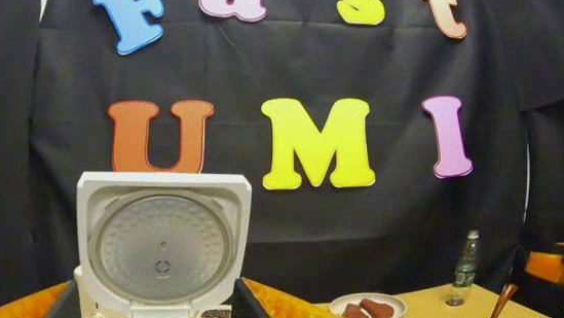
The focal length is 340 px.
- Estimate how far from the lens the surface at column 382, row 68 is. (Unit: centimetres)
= 98.7
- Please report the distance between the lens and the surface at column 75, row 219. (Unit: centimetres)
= 78.3
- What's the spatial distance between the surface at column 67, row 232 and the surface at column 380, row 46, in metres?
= 1.175
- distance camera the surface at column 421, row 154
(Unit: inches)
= 38.5
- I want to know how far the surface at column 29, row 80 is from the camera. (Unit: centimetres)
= 73.9
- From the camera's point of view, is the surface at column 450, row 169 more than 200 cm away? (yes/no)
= No.
